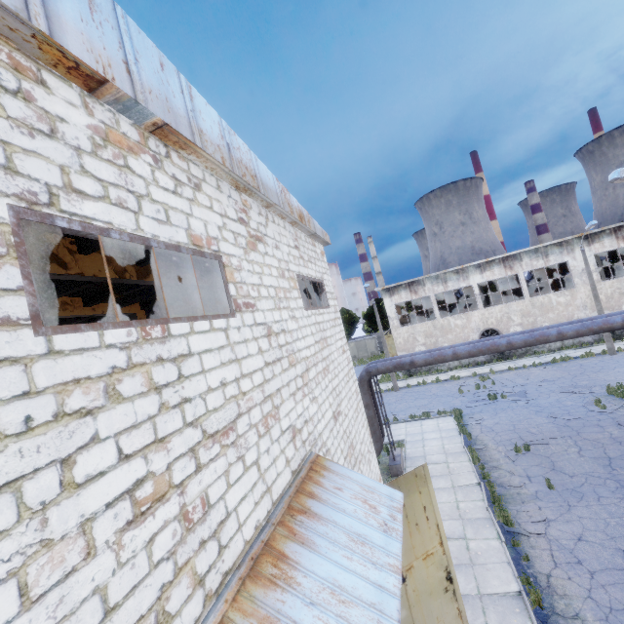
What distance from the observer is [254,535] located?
4156mm

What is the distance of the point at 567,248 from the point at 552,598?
99.9ft

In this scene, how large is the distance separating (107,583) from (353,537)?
11.1 feet

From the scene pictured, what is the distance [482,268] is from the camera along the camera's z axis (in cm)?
3091

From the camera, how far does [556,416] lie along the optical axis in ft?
55.0

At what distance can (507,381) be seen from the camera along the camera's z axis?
79.4 feet

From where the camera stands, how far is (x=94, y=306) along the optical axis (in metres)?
12.7

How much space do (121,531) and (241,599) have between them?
5.65 ft

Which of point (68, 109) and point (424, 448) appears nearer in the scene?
point (68, 109)

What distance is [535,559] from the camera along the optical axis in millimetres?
8867

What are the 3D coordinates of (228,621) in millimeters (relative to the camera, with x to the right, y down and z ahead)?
(-839, 3114, 3139)

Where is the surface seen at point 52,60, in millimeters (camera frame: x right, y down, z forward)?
(-2459, -2376, 2953)

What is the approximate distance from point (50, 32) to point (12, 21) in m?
0.26

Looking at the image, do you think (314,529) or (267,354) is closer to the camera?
(314,529)

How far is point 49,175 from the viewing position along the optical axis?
9.00 ft

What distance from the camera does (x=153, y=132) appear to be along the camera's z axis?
4.18 m

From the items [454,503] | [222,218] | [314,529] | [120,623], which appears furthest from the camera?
[454,503]

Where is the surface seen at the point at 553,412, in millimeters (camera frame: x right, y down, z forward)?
(13306, 5564, 17203)

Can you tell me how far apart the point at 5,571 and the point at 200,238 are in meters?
3.87

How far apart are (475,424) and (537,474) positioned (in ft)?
19.1

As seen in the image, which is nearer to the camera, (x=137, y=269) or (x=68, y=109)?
(x=68, y=109)

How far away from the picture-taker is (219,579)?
3.42 meters

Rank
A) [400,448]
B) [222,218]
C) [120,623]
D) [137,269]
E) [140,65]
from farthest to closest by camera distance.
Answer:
1. [400,448]
2. [137,269]
3. [222,218]
4. [140,65]
5. [120,623]
